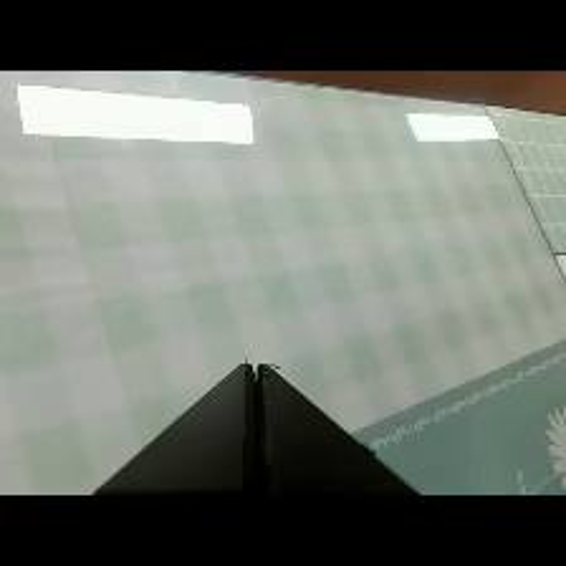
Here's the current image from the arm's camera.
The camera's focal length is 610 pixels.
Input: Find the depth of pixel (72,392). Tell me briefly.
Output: 41.4 cm from the camera.
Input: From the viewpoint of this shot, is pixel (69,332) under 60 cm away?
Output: Yes
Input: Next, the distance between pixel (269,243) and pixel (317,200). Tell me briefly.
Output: Around 9.6 cm, point to point.
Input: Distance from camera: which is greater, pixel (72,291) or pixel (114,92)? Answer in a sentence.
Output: That's pixel (114,92).
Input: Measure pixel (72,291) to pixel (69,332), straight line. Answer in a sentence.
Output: It's about 3.1 cm.
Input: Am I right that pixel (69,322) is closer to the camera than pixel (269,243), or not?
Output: Yes
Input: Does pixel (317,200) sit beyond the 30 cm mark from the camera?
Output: Yes
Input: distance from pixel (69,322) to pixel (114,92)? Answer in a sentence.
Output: I'd say 22.2 cm.
